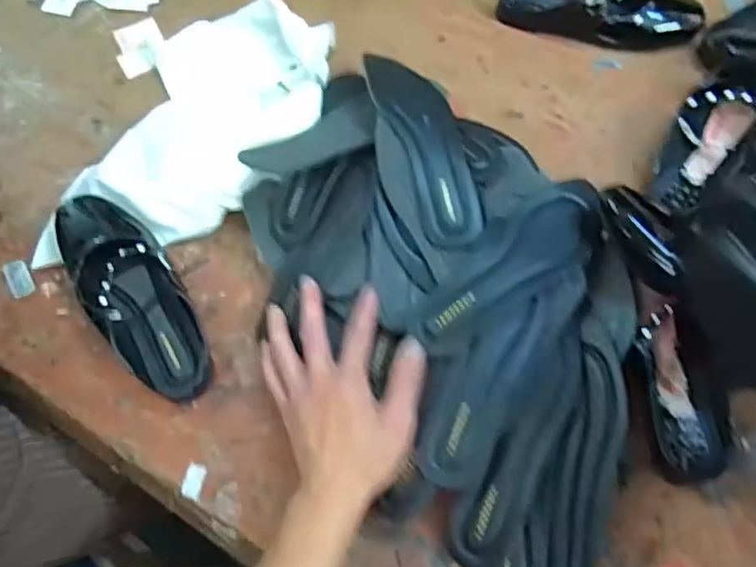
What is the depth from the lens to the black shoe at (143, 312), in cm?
57.1
